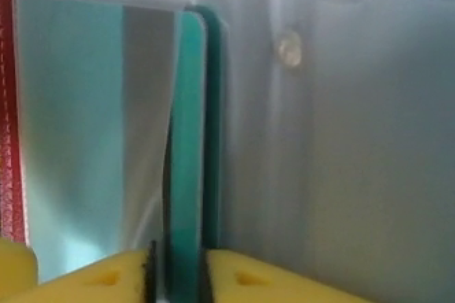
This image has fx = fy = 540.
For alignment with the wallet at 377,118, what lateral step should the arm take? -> 2.5 centimetres to the right.
